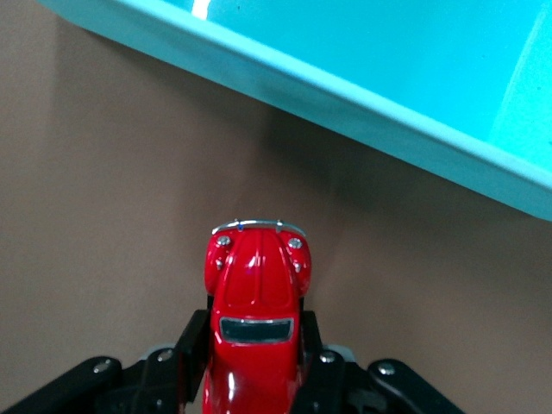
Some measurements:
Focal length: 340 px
Can you tell me whether pixel <58, 149> or the beetle at pixel <256, 311> is closer to the camera?
The beetle at pixel <256, 311>.
Can you tell me whether pixel <454, 230> or pixel <32, 171> is closer to the camera?
Pixel <32, 171>.
Can you tell me whether pixel <192, 72> or pixel <227, 236> is closer to the camera?
Pixel <227, 236>.
Can you tell me whether pixel <28, 93> or pixel <287, 347> is closer to the camera?
Pixel <287, 347>.
How much is the distance from pixel <58, 149> to pixel <32, 171>?
About 17 mm.
Could you tell me how far apart the beetle at pixel <256, 311> and pixel <192, 72> really are?
About 125 mm.
